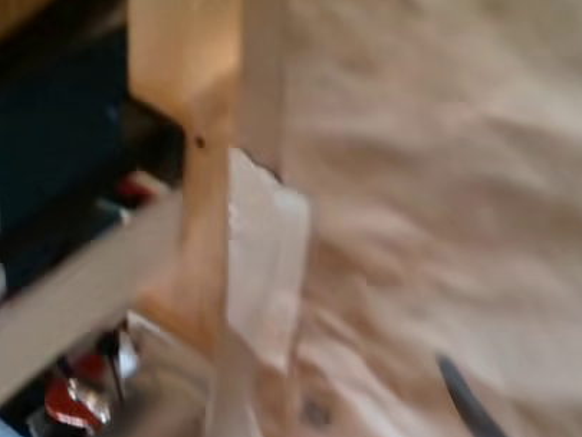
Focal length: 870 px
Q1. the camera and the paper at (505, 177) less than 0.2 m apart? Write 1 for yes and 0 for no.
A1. 0

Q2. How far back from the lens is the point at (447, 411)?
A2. That's 41.8 cm.

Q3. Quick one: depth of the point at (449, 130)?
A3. Maybe 33.4 cm.

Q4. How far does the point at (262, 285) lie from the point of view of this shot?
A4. 45.4 cm.

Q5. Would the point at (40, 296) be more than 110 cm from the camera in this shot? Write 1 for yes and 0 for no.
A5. 0

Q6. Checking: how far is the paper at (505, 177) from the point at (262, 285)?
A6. About 16.2 cm, straight-line.

